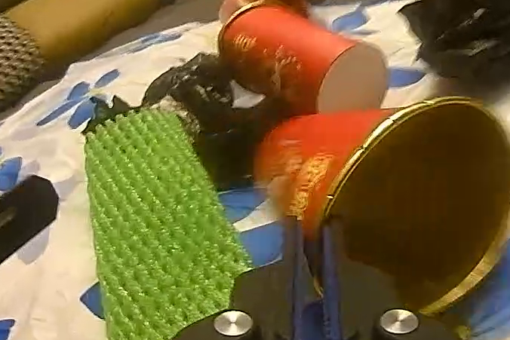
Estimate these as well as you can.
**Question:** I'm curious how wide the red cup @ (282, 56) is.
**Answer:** About 4.5 cm.

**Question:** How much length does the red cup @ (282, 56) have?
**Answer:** Probably 10.4 cm.

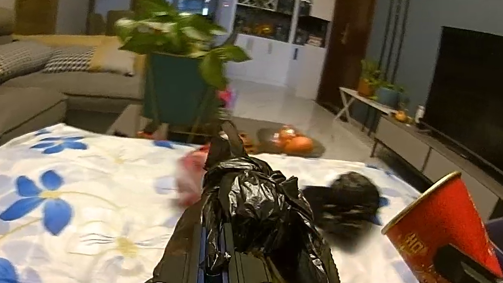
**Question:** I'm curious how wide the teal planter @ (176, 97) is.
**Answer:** About 15.3 cm.

